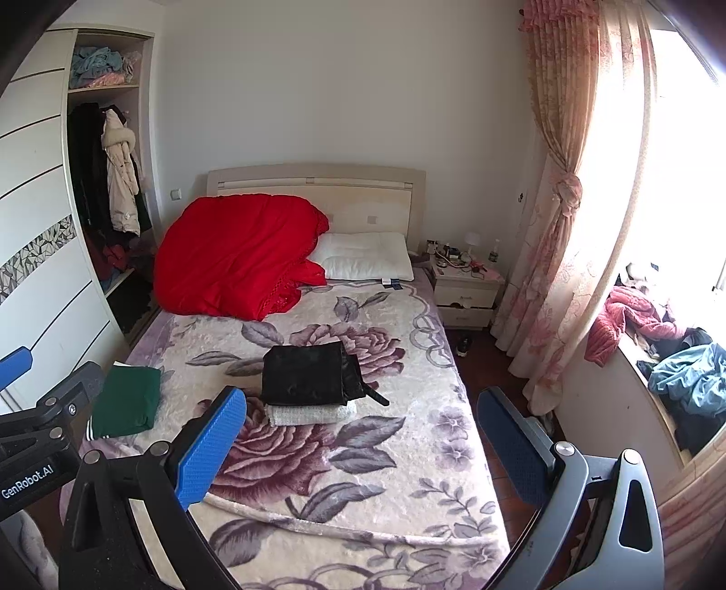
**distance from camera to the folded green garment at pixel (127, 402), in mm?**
792 millimetres.

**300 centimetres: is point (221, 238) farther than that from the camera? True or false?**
False.

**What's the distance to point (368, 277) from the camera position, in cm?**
159.6 centimetres.

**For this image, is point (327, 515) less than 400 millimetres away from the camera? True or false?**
False.

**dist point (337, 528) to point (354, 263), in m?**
1.310 metres.

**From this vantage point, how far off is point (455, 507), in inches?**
27.0 inches.

